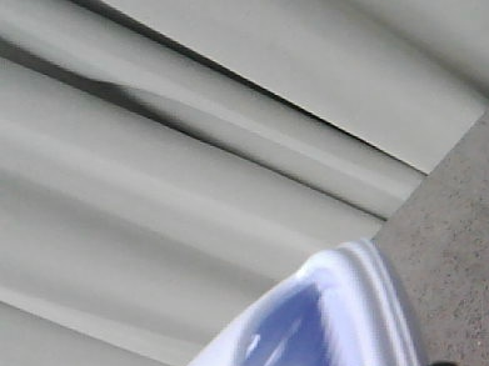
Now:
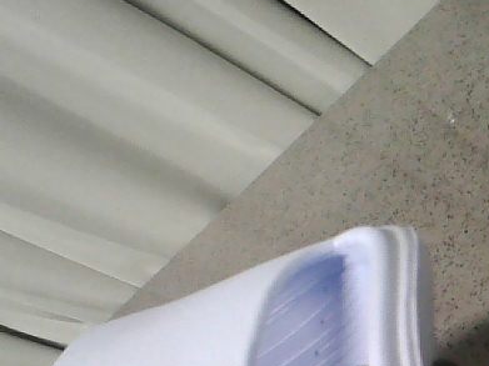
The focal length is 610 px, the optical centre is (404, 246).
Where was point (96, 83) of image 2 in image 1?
[197, 216]
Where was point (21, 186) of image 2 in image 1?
[136, 309]
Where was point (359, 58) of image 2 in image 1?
[412, 168]
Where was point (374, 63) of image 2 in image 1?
[429, 172]
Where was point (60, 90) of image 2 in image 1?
[167, 225]
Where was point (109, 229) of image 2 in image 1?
[209, 338]
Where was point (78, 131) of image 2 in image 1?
[181, 257]
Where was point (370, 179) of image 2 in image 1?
[436, 275]
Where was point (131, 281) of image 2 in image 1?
out of view
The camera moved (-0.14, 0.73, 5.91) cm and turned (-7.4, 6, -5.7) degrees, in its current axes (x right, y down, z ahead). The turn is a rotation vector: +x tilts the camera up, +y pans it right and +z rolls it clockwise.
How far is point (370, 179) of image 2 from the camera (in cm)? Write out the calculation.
Same point in image 1: (436, 275)
Lens distortion: small
With the camera's turn undone = (436, 275) rotated by (7.4, -6, 5.7) degrees = (373, 196)
Disparity in y = 196 - 179 = 17 px
Pixels from centre = 196 - 246 = -50 px
Depth = (focal length * move down - pixels from centre * move ahead) / disparity = (610 * 0.73 - (-50) * 5.91) / 17 = (445.3 - (-295.5)) / 17 = 740.8 / 17 = 43.6 cm
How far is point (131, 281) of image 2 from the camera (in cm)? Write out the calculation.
Same point in image 1: out of view, so can't triangulate
Depth ~ 75.7 cm
